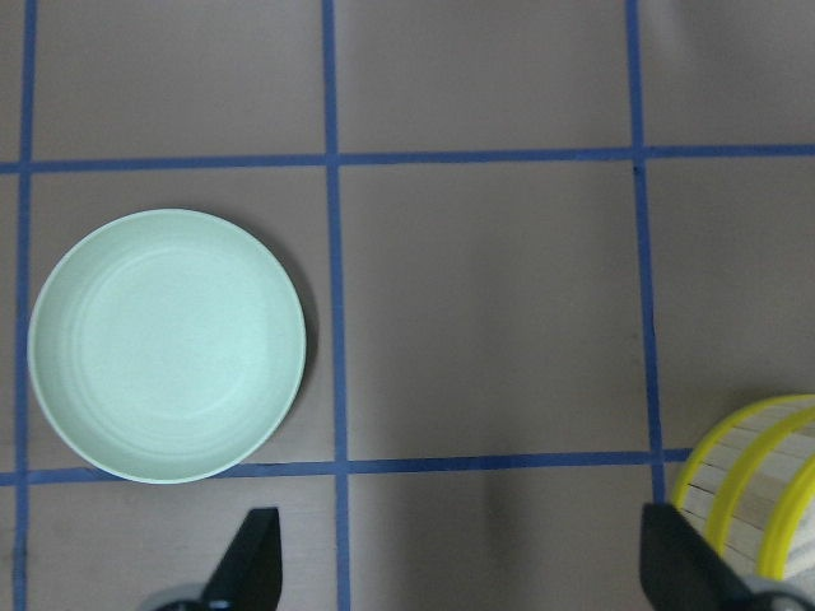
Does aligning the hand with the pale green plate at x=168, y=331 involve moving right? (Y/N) N
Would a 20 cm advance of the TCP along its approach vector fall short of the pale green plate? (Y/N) Y
